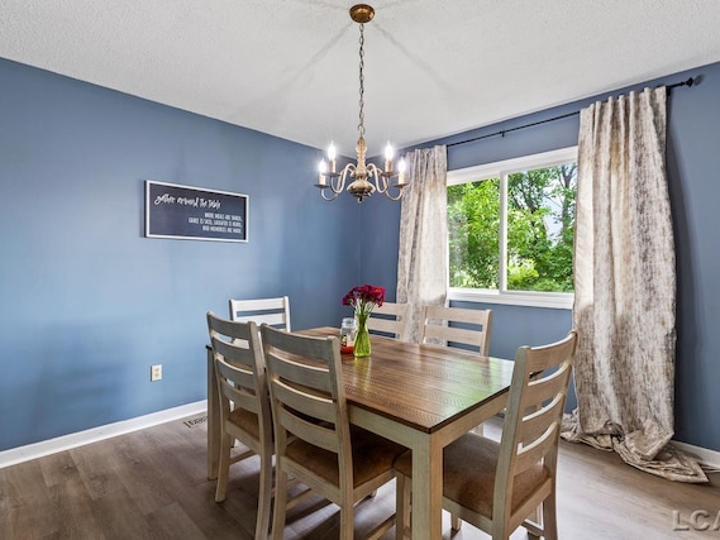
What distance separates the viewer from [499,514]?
120 centimetres

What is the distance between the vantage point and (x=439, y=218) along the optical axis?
11.9 ft

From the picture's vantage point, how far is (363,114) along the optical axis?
3.10 meters

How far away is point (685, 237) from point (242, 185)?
3326 millimetres

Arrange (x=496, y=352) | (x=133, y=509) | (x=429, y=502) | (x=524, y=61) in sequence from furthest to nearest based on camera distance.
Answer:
1. (x=496, y=352)
2. (x=524, y=61)
3. (x=133, y=509)
4. (x=429, y=502)

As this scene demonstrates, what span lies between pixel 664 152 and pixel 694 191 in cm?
30

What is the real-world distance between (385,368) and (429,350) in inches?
17.8

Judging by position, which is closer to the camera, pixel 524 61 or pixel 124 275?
pixel 524 61

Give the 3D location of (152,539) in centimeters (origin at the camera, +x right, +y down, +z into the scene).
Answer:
(-93, 120, 168)

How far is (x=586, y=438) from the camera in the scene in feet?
8.65

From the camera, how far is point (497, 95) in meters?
2.75

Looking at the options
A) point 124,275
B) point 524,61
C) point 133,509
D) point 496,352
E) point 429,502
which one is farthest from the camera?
point 496,352

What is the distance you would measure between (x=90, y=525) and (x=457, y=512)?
1.71 metres

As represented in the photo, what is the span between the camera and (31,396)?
7.78ft

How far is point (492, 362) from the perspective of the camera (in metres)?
1.88

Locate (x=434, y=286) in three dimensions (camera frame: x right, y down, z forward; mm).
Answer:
(712, 158, 3626)

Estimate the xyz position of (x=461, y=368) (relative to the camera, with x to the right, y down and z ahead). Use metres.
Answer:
(0.47, 0.46, 1.78)

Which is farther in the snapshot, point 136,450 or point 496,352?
point 496,352

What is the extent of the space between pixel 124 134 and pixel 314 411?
2.55 meters

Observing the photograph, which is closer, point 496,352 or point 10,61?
point 10,61

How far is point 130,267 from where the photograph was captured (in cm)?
278

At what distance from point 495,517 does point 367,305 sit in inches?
40.7

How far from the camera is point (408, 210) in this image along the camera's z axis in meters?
3.81
